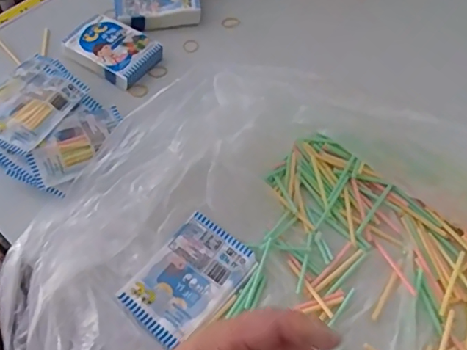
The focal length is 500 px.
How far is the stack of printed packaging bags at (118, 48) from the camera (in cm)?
59.5
